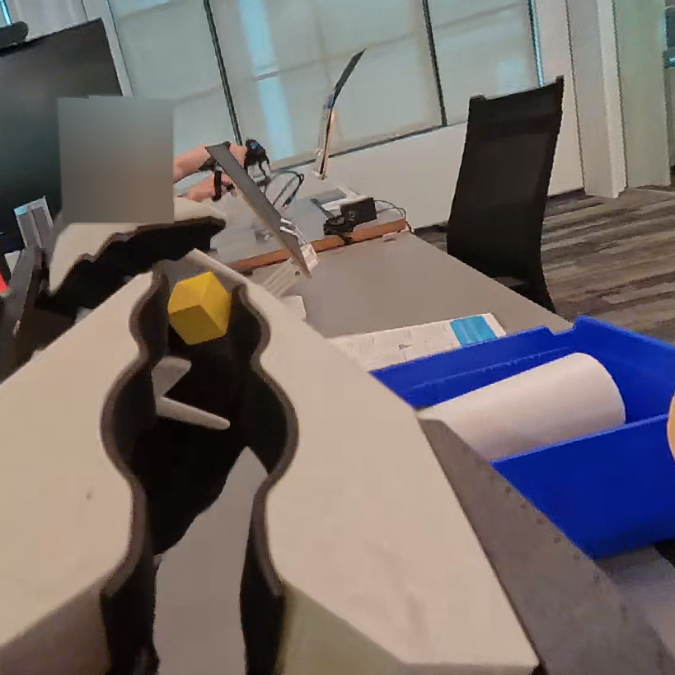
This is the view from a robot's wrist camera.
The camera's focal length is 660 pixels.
Query: How much farther into the scene does pixel [152, 295] lie than pixel [508, 546]? Tell me briefly.
Result: Depth-wise, pixel [152, 295] exceeds pixel [508, 546] by 3.8 cm.
Query: How much farther into the scene does pixel [593, 342] lie than pixel [171, 521]? Tell me briefly.
Result: Depth-wise, pixel [593, 342] exceeds pixel [171, 521] by 43.8 cm.
Query: How much farther into the scene does pixel [12, 364] lie than pixel [418, 507]? Tell me briefly.
Result: Depth-wise, pixel [12, 364] exceeds pixel [418, 507] by 13.6 cm.
Query: For the log: distance between pixel [593, 342] and pixel [418, 507]? Tell me briefly.
Result: The vector from pixel [593, 342] to pixel [418, 507] has a length of 61.7 cm.
Query: What distance separates pixel [283, 529] from the camera? Tell me briefly.
Result: The range from the camera to pixel [283, 529] is 7.7 cm.
Query: From pixel [283, 529], how far is pixel [508, 546]? Tell me briefly.
Result: The actual distance between pixel [283, 529] and pixel [508, 546] is close to 2.5 cm.
Query: how far is it pixel [12, 364] to pixel [152, 295]
Tell me briefly.
Result: The 3D distance between pixel [12, 364] and pixel [152, 295] comes to 13.2 cm.
